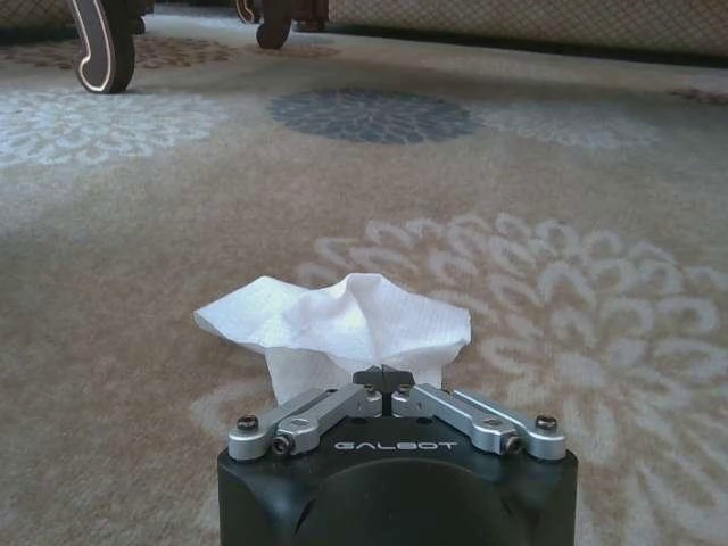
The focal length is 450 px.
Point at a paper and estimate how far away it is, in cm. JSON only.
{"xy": [336, 324], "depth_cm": 26.5}
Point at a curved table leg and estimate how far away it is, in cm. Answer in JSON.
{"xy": [102, 51], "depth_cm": 74.9}
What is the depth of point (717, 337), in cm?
30.7
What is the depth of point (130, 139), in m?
0.594
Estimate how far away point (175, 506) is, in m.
0.192
